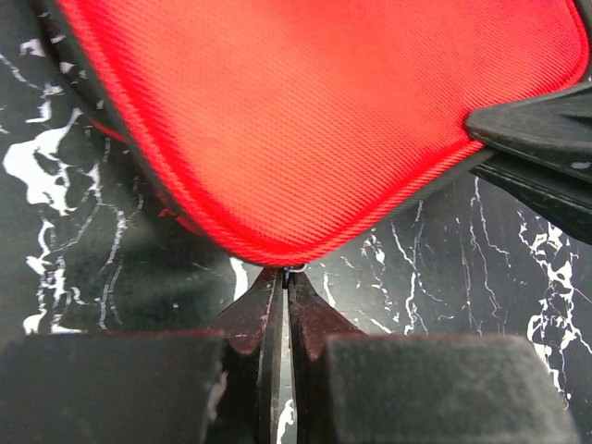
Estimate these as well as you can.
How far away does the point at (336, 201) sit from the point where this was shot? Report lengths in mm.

The point at (336, 201) sits about 119 mm away.

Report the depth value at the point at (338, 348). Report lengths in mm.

I'd estimate 33 mm.

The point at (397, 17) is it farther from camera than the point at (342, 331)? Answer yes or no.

yes

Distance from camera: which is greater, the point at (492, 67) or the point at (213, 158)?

It would be the point at (492, 67).

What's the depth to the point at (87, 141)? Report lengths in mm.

Approximately 183 mm.

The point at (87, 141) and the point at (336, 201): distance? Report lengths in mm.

Best guess: 138 mm.

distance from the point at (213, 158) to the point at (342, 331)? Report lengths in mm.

Just about 61 mm.

